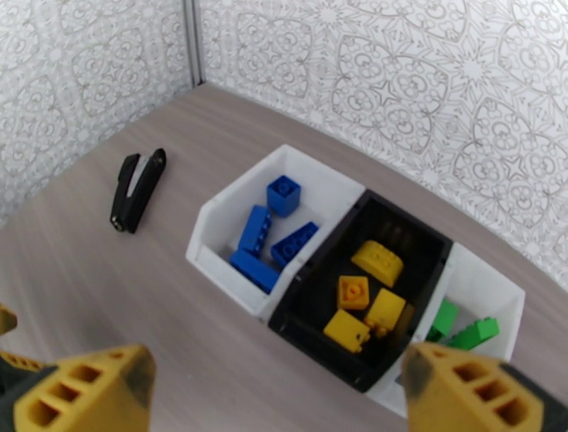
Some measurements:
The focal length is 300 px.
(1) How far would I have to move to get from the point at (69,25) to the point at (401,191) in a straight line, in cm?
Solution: 70.1
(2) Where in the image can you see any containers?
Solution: (234,281)
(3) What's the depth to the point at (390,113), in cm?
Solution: 44.5
